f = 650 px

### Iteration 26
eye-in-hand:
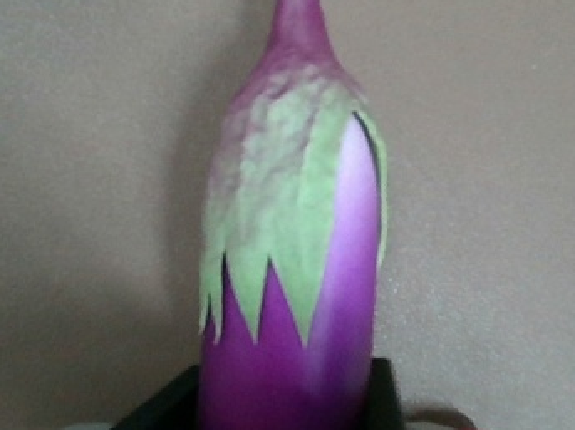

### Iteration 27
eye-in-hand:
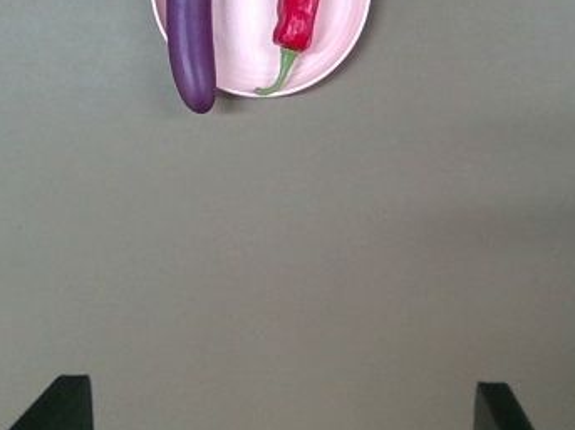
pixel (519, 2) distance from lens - 57 cm
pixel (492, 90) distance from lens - 59 cm
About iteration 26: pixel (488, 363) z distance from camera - 17 cm
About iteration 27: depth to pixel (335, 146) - 62 cm
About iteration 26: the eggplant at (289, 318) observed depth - 12 cm
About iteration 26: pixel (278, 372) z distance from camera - 12 cm
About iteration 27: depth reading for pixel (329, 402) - 68 cm
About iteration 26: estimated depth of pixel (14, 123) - 14 cm
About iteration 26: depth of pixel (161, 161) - 15 cm
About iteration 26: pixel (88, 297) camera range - 15 cm
